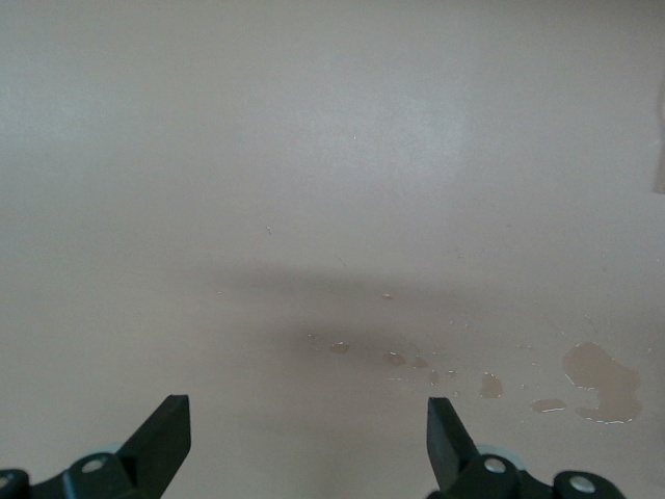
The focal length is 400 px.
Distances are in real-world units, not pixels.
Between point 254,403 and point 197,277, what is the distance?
0.645ft

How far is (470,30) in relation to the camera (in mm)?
476

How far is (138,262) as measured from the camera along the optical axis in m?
0.556

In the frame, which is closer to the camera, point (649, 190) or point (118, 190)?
point (649, 190)

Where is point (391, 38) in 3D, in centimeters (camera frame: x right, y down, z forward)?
(6.7, -26.0, 48.5)

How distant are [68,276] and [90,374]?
0.149 meters

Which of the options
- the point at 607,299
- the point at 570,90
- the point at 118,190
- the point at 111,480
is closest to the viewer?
the point at 111,480

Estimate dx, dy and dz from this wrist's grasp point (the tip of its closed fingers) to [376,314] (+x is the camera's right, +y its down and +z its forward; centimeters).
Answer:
(6.5, 1.8, 37.2)

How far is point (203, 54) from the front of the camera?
507mm

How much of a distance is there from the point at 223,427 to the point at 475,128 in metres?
0.533

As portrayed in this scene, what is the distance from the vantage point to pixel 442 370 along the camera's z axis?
53.9 cm

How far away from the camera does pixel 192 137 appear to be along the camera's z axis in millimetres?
524

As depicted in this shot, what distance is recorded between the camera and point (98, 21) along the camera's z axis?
51.3 cm

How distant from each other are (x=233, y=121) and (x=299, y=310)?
0.859ft

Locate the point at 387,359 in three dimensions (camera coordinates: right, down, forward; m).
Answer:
(0.069, 0.142, 0.544)

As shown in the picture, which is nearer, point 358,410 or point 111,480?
point 111,480

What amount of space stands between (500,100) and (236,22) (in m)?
0.339

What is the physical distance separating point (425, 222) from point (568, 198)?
0.177m

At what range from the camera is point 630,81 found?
1.538ft

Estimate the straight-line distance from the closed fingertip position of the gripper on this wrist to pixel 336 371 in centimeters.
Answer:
40.1

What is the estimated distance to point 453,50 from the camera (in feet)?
1.576

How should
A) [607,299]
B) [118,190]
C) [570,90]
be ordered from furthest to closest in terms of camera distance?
[118,190]
[607,299]
[570,90]

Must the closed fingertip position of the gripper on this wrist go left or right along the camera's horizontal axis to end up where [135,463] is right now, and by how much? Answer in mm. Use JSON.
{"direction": "left", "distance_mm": 47}

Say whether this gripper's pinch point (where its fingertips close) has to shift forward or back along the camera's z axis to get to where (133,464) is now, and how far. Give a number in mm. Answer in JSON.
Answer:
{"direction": "back", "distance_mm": 51}

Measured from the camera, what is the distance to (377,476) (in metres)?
0.571

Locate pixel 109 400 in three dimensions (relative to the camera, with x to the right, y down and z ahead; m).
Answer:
(-0.335, 0.217, 0.591)

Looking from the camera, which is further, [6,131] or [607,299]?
[6,131]
